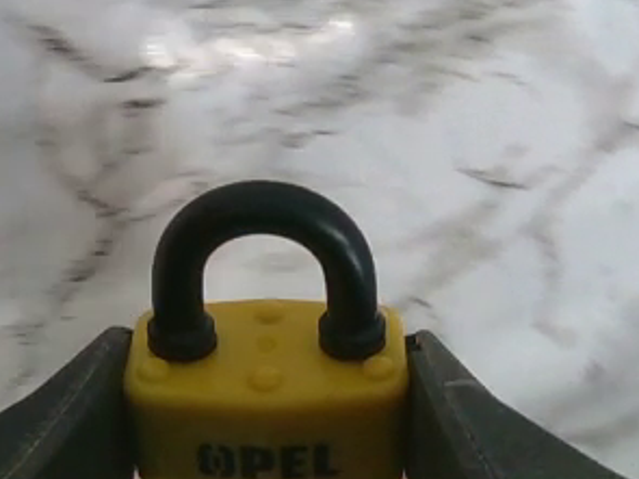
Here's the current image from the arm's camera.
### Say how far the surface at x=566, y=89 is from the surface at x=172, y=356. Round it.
about 14cm

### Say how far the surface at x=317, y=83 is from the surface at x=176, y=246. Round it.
about 8cm

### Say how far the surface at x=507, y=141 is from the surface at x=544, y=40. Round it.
about 3cm

